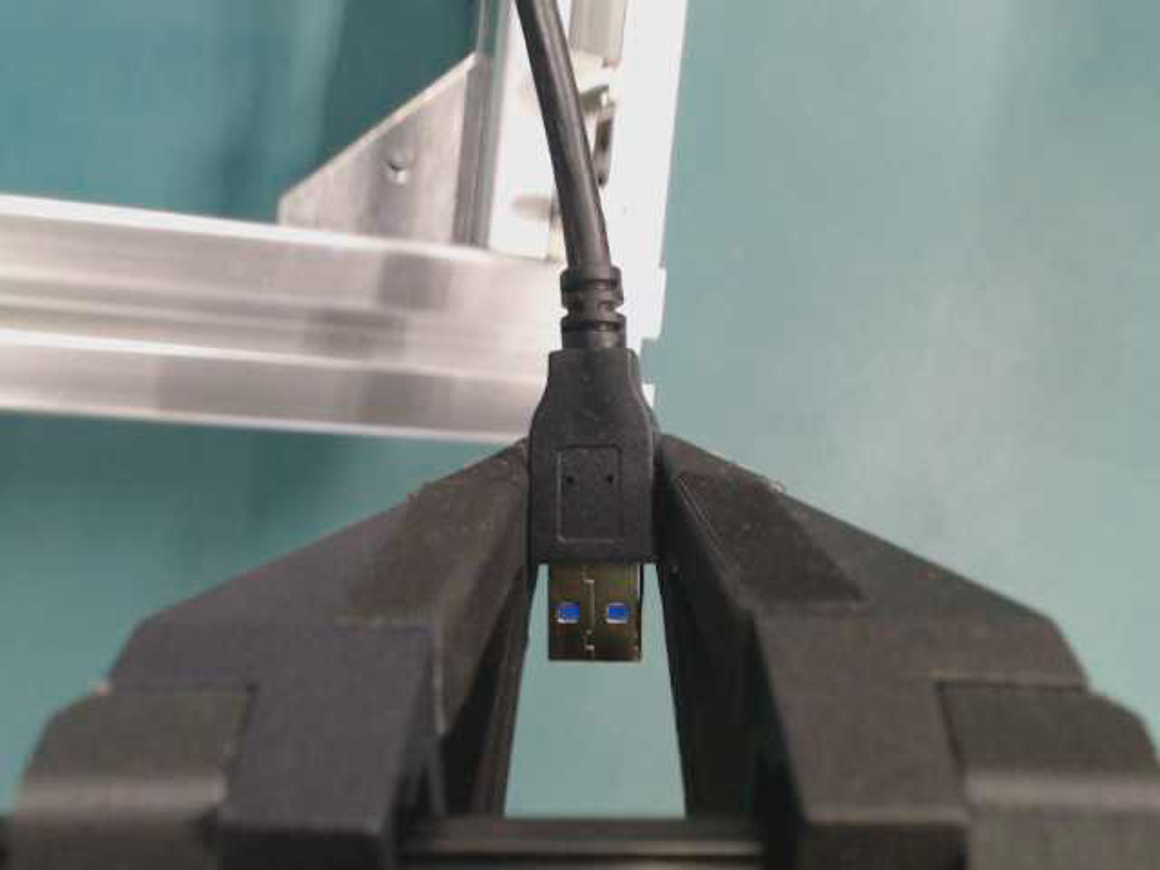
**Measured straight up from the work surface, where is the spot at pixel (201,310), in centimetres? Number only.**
2.7

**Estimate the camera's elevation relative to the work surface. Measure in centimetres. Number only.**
20.1

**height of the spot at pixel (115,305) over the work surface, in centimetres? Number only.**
2.7

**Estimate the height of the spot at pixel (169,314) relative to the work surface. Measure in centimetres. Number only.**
2.7

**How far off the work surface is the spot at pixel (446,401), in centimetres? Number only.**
2.8

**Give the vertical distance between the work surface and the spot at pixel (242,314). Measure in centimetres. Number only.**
2.7

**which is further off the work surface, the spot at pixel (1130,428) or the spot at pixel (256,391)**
spot at pixel (256,391)

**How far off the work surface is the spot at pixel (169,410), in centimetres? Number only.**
2.8

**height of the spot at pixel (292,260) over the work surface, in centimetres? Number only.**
2.8

